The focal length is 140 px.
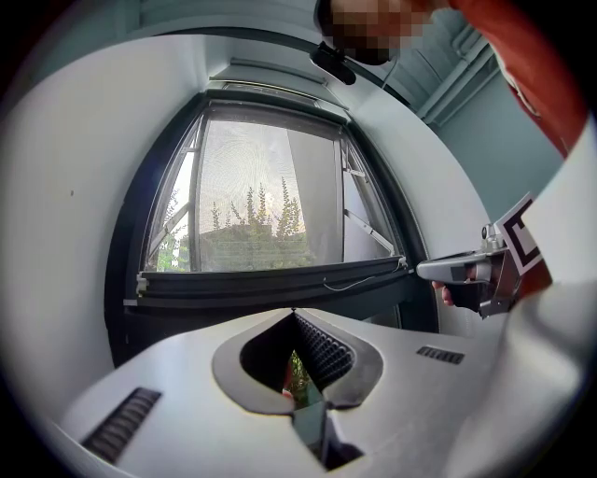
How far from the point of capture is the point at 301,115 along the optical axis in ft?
1.751

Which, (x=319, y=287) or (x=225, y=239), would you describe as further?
(x=225, y=239)

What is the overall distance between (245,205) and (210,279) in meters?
0.396

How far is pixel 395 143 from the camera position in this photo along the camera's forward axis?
1.410ft

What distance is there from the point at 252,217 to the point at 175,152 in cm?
34.4

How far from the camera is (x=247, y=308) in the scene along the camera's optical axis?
20.9 centimetres

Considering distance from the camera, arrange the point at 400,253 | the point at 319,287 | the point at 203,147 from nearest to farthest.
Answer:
the point at 319,287 < the point at 400,253 < the point at 203,147

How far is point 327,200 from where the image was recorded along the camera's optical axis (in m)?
0.665

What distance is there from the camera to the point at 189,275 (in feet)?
0.642

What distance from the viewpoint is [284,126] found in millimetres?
580

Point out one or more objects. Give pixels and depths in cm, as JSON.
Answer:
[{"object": "insect screen", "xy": [253, 178], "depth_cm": 54.7}]

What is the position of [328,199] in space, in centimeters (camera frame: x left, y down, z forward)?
(-15.7, -19.3, 66.7)

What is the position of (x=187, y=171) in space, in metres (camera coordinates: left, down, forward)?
(0.397, -0.245, 0.408)

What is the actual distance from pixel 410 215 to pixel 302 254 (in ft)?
1.477

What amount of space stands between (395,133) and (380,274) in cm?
55.5

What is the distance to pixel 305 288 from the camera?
0.249 m

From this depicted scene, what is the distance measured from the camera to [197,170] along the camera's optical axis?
45.5 centimetres

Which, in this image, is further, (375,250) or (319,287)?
(375,250)
